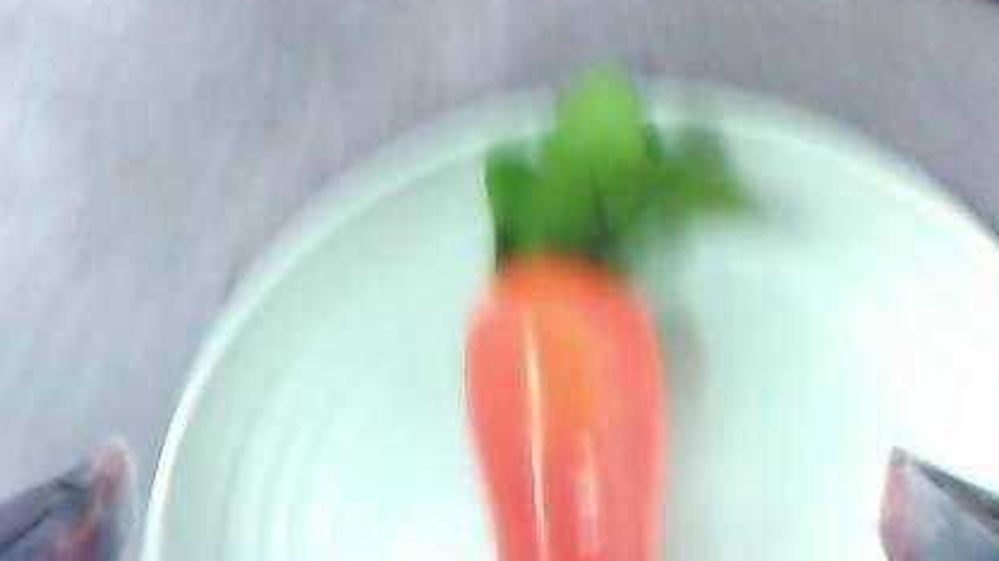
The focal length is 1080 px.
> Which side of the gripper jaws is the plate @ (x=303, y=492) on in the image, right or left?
left
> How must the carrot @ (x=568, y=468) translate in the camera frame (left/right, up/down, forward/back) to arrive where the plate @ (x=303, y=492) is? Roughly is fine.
left: 6 cm; down: 1 cm; forward: 5 cm
